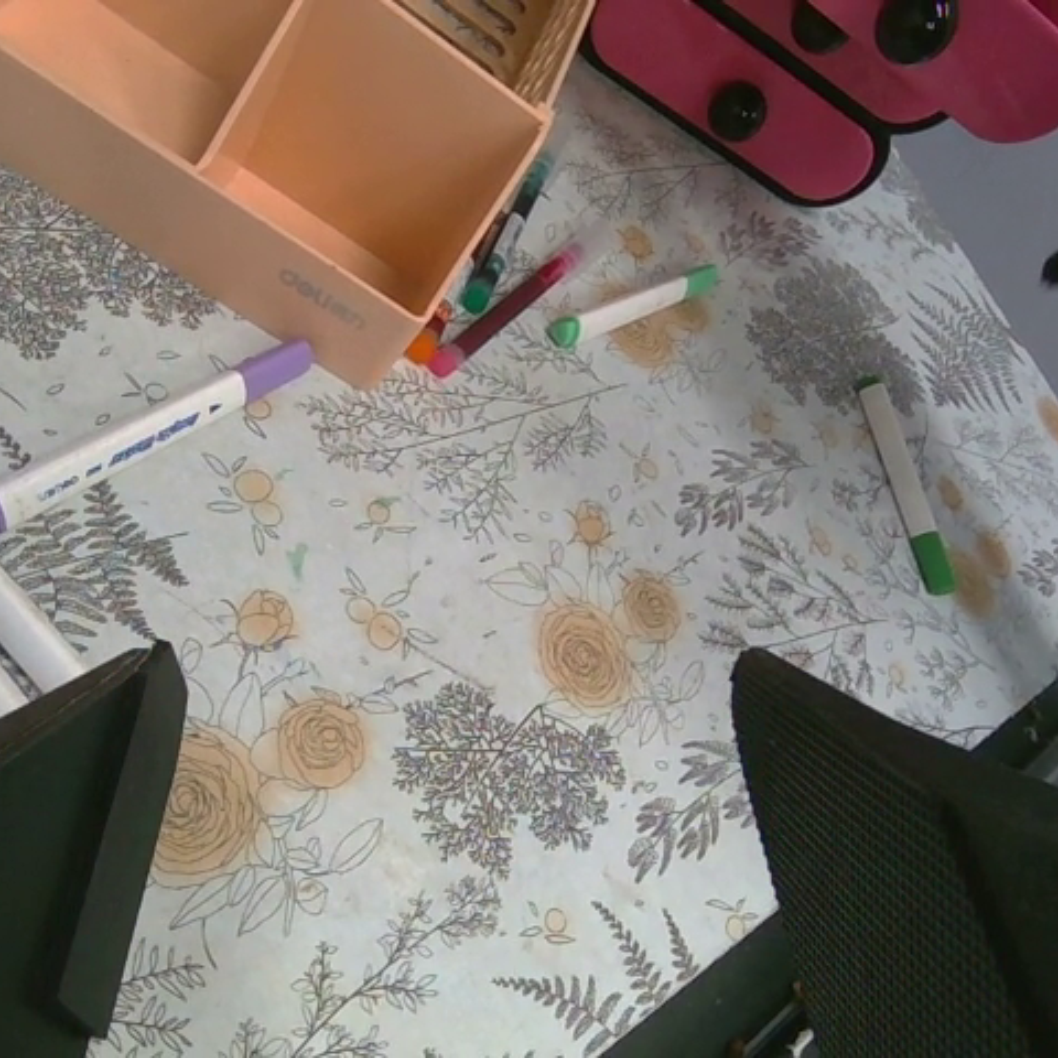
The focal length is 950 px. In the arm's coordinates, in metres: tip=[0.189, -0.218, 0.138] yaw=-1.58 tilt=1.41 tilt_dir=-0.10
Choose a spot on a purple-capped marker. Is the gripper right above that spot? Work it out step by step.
Purple-capped marker: pixel (3, 505)
Spot straight below the gripper: (210, 823)
Offset right in the image ≈ -0.068 m
Offset up in the image ≈ 0.070 m
Image right, in the arm's axes = (cos(yaw), sin(yaw)) = (cos(-1.58), sin(-1.58)) = (-0.009, -1.000)
Image up, in the arm's axes = (-sin(yaw), cos(yaw)) = (1.000, -0.009)
Move = offset right * image right + offset up * image up = -0.068 * (-0.009, -1.000) + 0.070 * (1.000, -0.009) = (0.071, 0.067) m
New position = tip + move = (0.189, -0.218) + (0.071, 0.067) = (0.260, -0.151) m
Length of the move = sqrt(0.071^2 + 0.067^2) = 0.098 m
Lined up (within 0.02 m)? 0.098 >= 0.02, so no
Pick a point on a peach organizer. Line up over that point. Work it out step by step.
Peach organizer: pixel (287, 137)
Spot straight below the gripper: (210, 823)
Offset right in the image ≈ -0.013 m (measured in the arm's xy plane; from this camera angle, the point appears right of the landing spot)
Offset up in the image ≈ 0.230 m
Image right, in the arm's axes = (cos(yaw), sin(yaw)) = (cos(-1.58), sin(-1.58)) = (-0.009, -1.000)
Image up, in the arm's axes = (-sin(yaw), cos(yaw)) = (1.000, -0.009)
Move = offset right * image right + offset up * image up = -0.013 * (-0.009, -1.000) + 0.230 * (1.000, -0.009) = (0.230, 0.011) m
New position = tip + move = (0.189, -0.218) + (0.230, 0.011) = (0.419, -0.207) m
Length of the move = sqrt(0.230^2 + 0.011^2) = 0.230 m
Lined up before moving (within 0.02 m)? 0.230 >= 0.02, so no
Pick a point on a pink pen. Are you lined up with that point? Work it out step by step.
Pink pen: pixel (594, 243)
Spot straight below the gripper: (210, 823)
Offset right in the image ≈ 0.140 m
Offset up in the image ≈ 0.278 m
Image right, in the arm's axes = (cos(yaw), sin(yaw)) = (cos(-1.58), sin(-1.58)) = (-0.009, -1.000)
Image up, in the arm's axes = (-sin(yaw), cos(yaw)) = (1.000, -0.009)
Move = offset right * image right + offset up * image up = 0.140 * (-0.009, -1.000) + 0.278 * (1.000, -0.009) = (0.277, -0.143) m
New position = tip + move = (0.189, -0.218) + (0.277, -0.143) = (0.466, -0.361) m
Length of the move = sqrt(0.277^2 + (-0.143)^2) = 0.312 m
Lined up (within 0.02 m)? 0.312 >= 0.02, so no
